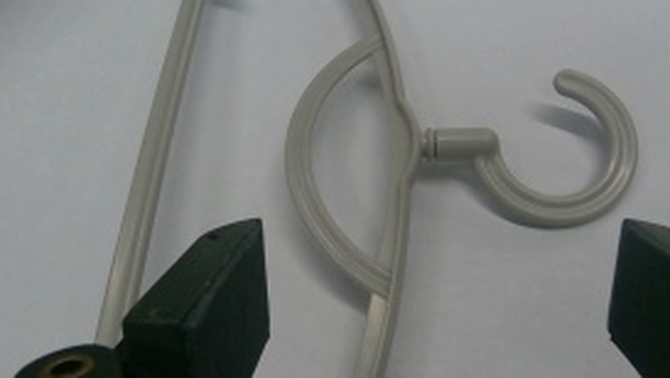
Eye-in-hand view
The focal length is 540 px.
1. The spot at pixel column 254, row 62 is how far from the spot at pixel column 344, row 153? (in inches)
2.9 in
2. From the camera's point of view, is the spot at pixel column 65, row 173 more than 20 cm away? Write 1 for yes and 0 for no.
1
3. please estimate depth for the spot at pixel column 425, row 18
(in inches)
10.5 in
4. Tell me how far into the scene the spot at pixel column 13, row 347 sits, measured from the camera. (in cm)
21.0 cm
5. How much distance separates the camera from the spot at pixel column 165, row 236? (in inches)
8.9 in
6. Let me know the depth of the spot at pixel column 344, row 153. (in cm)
23.2 cm
